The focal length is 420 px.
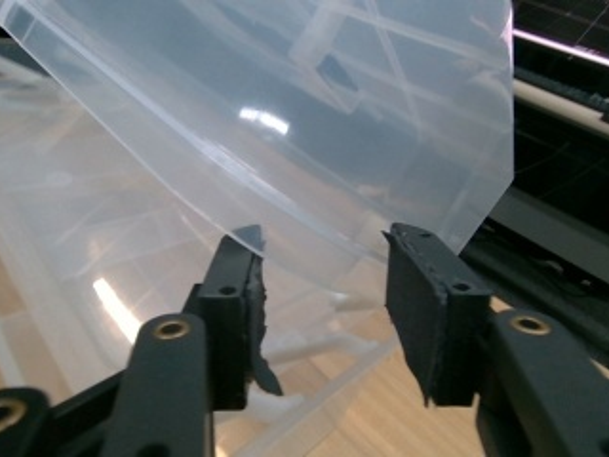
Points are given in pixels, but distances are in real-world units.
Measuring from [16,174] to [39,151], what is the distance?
2.3cm

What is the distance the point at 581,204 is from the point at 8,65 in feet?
6.158

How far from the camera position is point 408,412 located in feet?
0.986

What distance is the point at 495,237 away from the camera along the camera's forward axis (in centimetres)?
201.9

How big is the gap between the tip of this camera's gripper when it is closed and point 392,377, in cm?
24.4

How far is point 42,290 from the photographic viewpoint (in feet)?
0.728

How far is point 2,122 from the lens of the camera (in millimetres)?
283

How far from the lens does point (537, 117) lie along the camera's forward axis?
97.0 cm

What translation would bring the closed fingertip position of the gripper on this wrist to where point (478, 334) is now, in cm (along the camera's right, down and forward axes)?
(2.7, 1.3, -3.4)

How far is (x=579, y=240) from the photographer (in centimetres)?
146.2

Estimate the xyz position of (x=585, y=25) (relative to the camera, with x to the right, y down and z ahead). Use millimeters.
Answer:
(867, -627, 1296)

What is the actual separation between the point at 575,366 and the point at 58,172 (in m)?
0.294

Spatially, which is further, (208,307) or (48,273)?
(48,273)

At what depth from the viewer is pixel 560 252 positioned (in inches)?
59.61

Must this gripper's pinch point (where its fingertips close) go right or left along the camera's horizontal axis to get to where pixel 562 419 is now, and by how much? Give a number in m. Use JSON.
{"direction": "right", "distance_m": 0.027}

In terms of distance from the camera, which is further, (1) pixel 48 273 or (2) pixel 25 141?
(2) pixel 25 141

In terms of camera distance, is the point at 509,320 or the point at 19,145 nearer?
the point at 509,320

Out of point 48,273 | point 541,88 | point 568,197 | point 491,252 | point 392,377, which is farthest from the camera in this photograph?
point 491,252

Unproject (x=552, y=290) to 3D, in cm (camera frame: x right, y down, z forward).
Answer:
(105.1, 26.2, 177.4)

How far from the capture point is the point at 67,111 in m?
0.294

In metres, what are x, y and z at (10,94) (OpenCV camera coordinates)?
(-0.218, -0.100, 0.298)

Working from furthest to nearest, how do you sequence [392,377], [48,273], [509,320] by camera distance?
[392,377]
[48,273]
[509,320]

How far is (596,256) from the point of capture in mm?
1444

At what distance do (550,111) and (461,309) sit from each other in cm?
107.6

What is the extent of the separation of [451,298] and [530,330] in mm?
14

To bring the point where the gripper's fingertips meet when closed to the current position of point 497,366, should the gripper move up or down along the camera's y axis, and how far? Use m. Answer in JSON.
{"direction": "down", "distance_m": 0.017}

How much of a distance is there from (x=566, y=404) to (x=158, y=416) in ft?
0.176
